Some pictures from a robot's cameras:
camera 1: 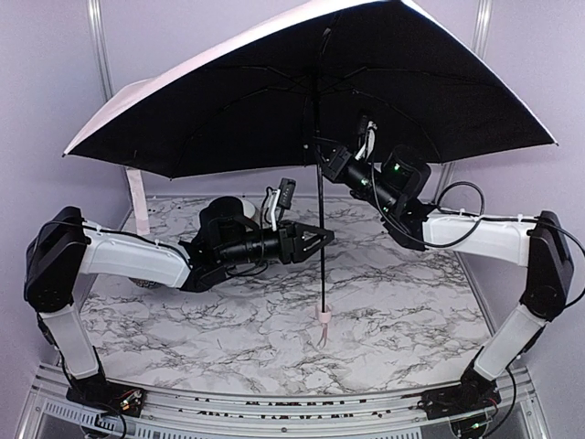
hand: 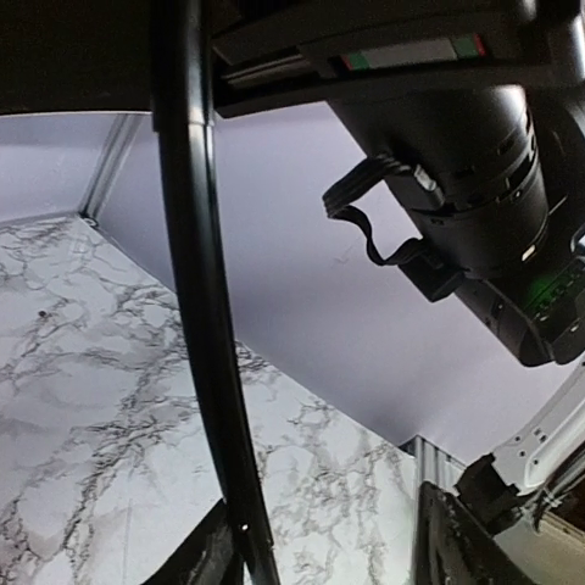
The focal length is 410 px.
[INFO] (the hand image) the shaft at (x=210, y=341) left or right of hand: left
